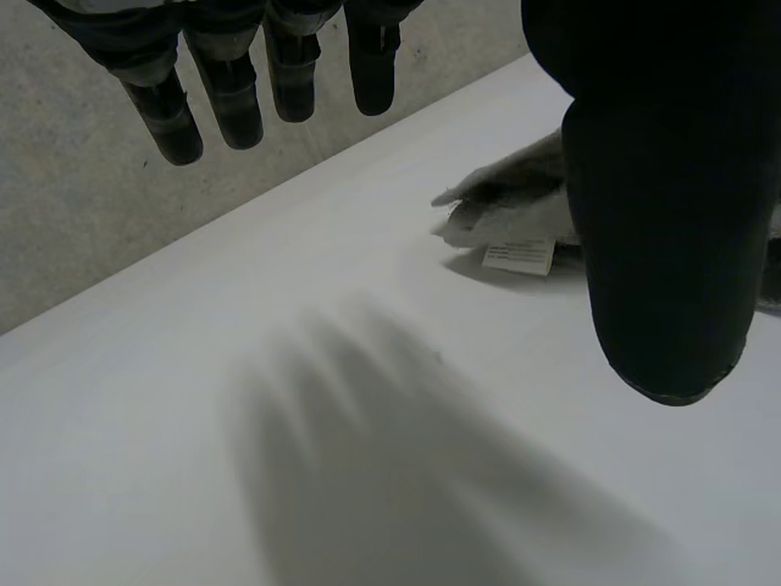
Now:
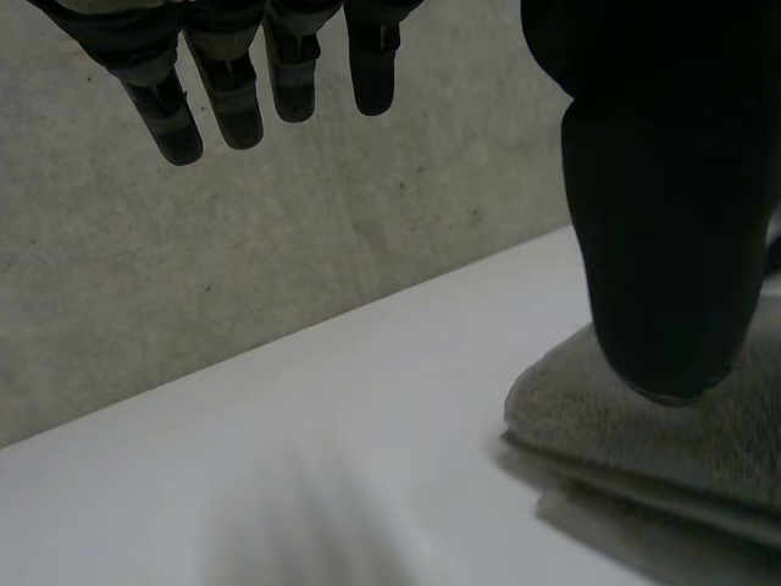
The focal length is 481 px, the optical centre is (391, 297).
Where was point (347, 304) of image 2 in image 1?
[297, 166]
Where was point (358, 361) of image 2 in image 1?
[313, 208]
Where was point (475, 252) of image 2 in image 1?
[424, 96]
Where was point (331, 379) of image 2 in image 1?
[288, 226]
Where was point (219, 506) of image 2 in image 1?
[189, 340]
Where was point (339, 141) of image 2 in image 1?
out of view
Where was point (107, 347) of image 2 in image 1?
[51, 238]
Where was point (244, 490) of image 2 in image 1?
[213, 324]
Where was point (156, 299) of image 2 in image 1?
[91, 180]
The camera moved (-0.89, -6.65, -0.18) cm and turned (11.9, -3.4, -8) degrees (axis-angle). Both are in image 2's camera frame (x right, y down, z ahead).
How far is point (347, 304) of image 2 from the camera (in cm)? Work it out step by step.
In image 1: (297, 166)
Lens distortion: small
Without the rotation = (297, 166) rotated by (-11.9, 3.4, 8) degrees = (341, 260)
Disparity in y = 260 - 304 = -44 px
Pixels from centre = 260 - 297 = -37 px
Depth = (focal length * move down - pixels from centre * move ahead) / disparity = (481 * (-6.65) - (-37) * (-0.18)) / (-44) = (-3198.65 - 6.66) / (-44) = -3205.31 / (-44) = 72.8 cm
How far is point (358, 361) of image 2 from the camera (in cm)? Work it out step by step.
In image 1: (313, 208)
Lens distortion: small
Without the rotation = (313, 208) rotated by (-11.9, 3.4, 8) degrees = (349, 301)
Disparity in y = 301 - 361 = -60 px
Pixels from centre = 301 - 297 = 4 px
Depth = (focal length * move down - pixels from centre * move ahead) / disparity = (481 * (-6.65) - 4 * (-0.18)) / (-60) = (-3198.65 - (-0.72)) / (-60) = -3197.93 / (-60) = 53.3 cm
